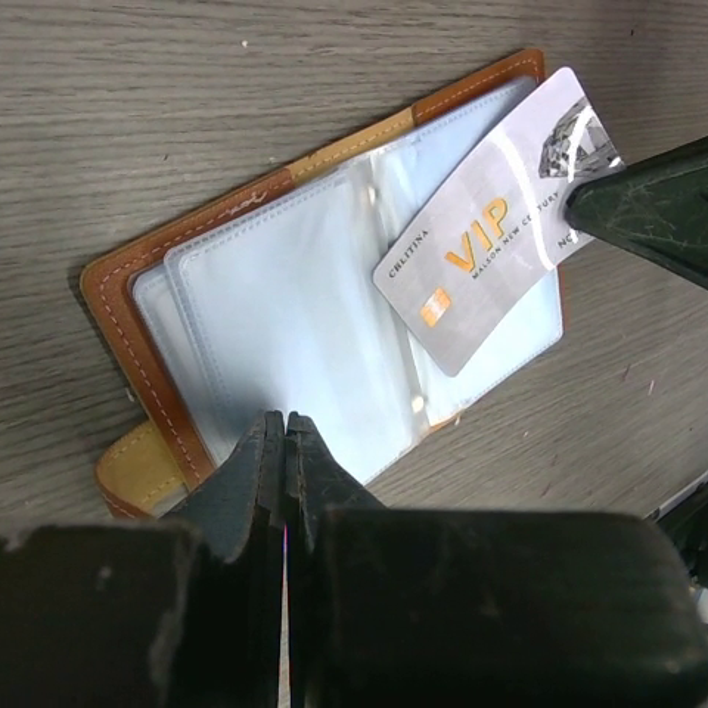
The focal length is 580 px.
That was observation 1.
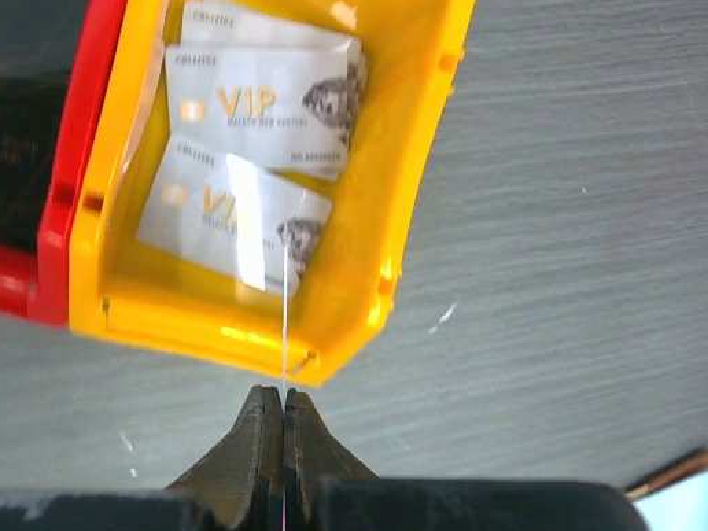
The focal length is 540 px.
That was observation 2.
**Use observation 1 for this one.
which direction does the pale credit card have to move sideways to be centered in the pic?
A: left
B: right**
A: left

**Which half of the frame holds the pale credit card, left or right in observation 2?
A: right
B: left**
B: left

